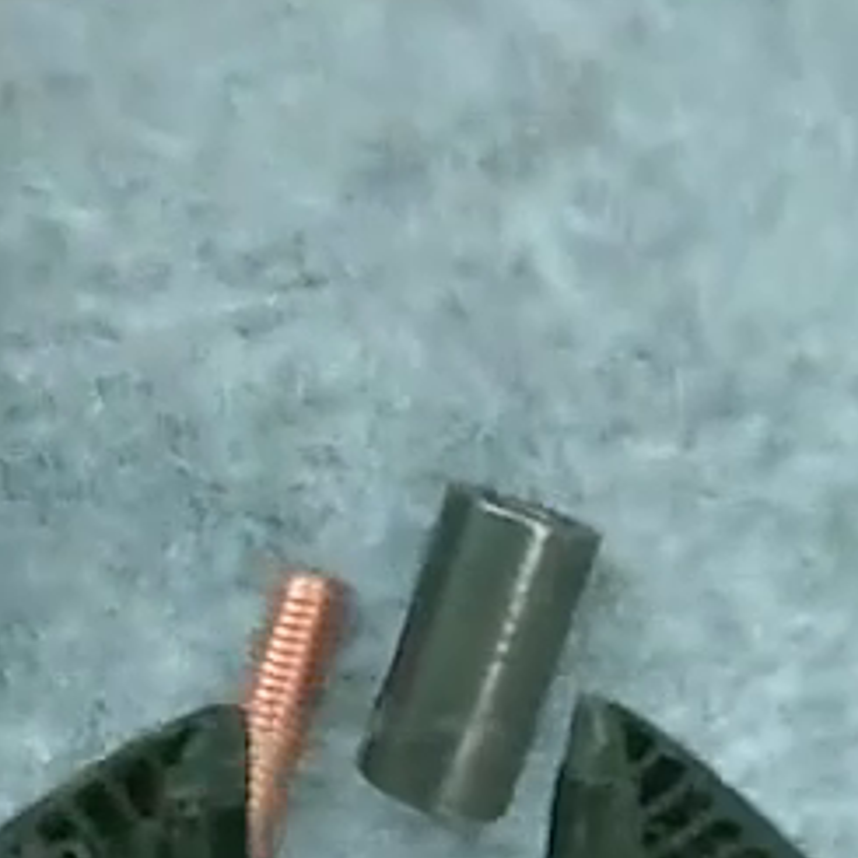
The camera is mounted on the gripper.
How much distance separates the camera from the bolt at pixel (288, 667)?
Roughly 18 centimetres from the viewpoint.
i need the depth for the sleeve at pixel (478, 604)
Around 17 centimetres.
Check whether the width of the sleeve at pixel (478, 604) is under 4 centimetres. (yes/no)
yes
